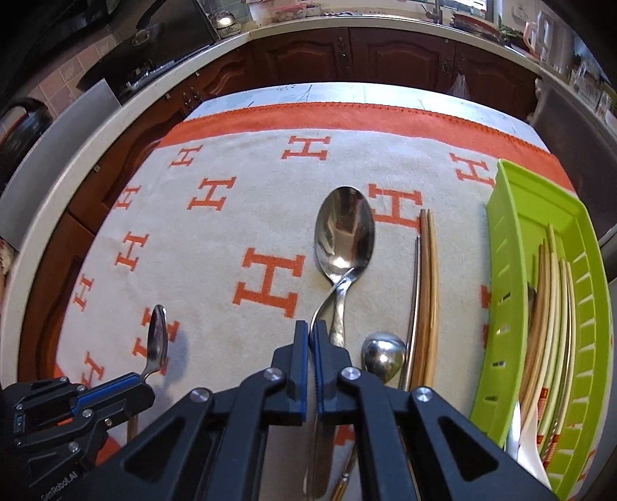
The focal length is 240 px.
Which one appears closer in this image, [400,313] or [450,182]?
[400,313]

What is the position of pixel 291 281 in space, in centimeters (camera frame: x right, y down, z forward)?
(-1.2, 1.1, 16.1)

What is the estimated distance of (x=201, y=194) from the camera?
22.0cm

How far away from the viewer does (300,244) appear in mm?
173

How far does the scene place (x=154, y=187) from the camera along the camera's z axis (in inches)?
9.88

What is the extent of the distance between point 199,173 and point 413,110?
0.931 feet

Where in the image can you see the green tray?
(513, 292)

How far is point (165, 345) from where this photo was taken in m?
0.118

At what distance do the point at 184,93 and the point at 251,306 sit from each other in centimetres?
57.9

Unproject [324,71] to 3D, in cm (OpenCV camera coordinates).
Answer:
(5.5, -70.5, 64.0)

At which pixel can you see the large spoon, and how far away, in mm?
(344, 231), 150 mm

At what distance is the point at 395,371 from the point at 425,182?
157mm

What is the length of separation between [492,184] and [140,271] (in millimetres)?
359

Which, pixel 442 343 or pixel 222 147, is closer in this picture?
pixel 442 343

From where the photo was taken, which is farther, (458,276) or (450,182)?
(450,182)

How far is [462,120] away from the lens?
22.3 cm

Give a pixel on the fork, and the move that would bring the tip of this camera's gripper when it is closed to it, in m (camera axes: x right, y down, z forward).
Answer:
[319,306], offset (0.005, -0.013, 0.008)

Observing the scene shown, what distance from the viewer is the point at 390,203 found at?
0.580 feet

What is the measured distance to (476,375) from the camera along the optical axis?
0.362ft

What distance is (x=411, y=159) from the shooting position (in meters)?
0.197
